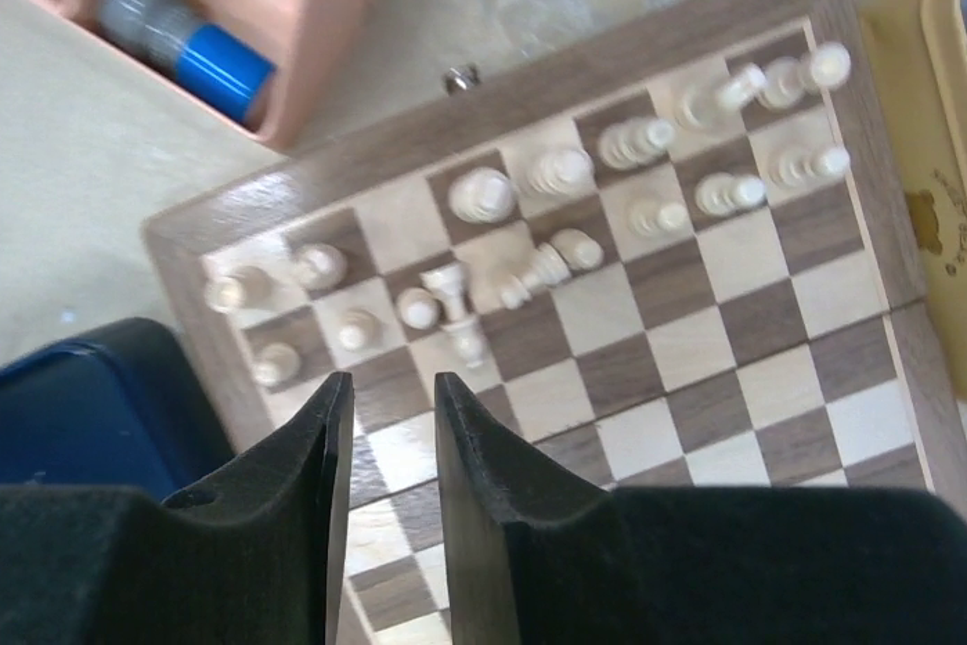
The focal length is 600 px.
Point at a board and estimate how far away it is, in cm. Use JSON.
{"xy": [728, 360], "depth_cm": 24.5}
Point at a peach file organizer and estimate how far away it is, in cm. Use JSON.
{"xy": [313, 32], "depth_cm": 19.6}
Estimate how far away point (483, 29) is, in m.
0.249
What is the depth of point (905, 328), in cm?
24.1
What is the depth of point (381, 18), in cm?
24.9
